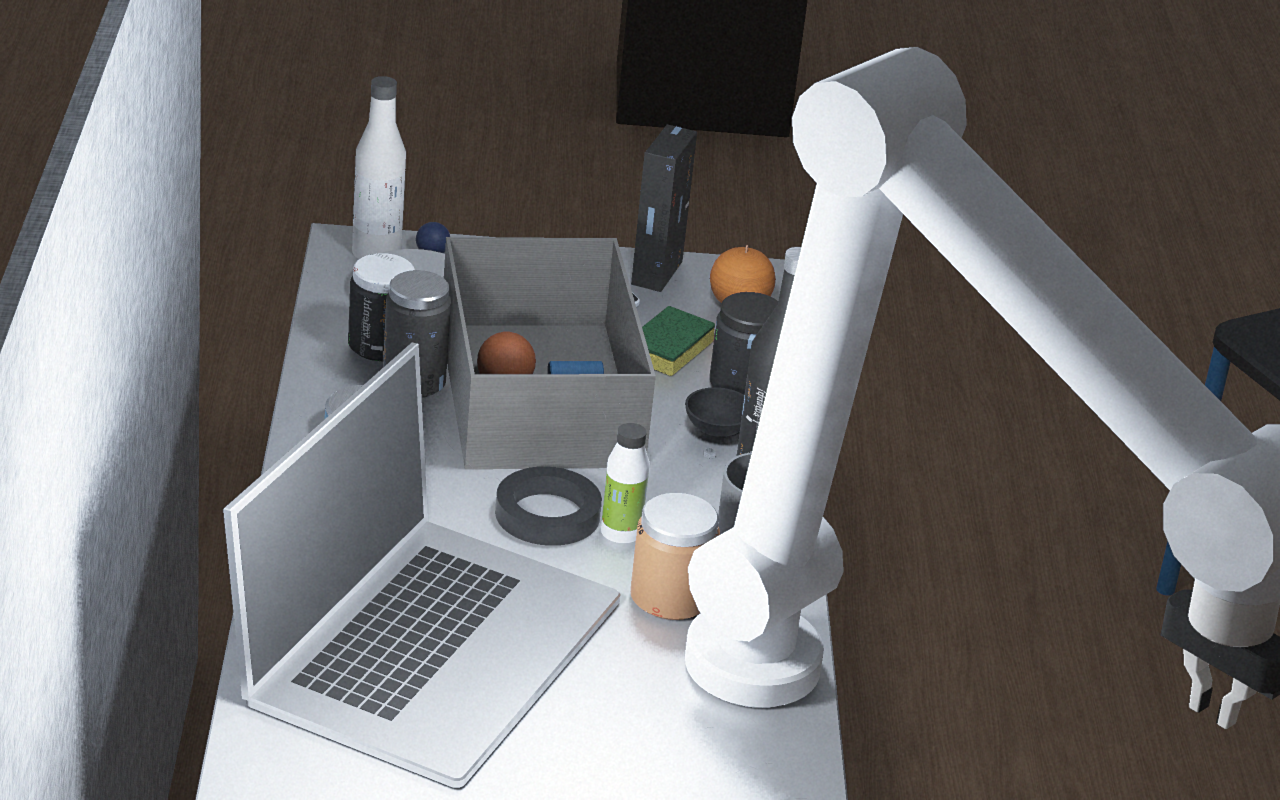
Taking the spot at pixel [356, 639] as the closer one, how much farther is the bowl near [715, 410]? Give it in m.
around 0.42 metres
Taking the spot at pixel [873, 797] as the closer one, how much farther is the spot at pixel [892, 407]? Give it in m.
around 0.83 metres
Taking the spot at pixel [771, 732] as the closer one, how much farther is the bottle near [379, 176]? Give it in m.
around 0.62 metres
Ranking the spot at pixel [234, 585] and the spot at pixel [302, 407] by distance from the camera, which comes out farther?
the spot at pixel [302, 407]
